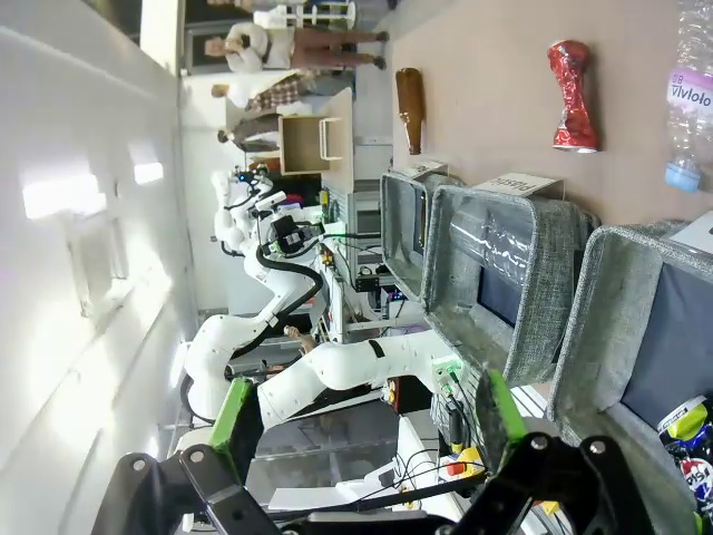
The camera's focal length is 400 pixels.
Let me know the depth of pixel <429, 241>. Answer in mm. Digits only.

661

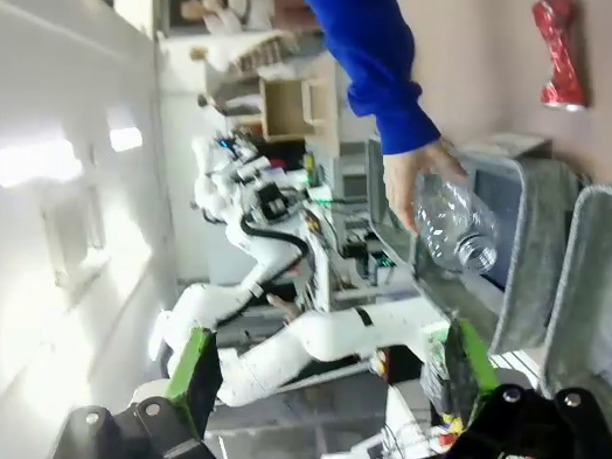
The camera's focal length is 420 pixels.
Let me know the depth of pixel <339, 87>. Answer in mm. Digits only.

2205

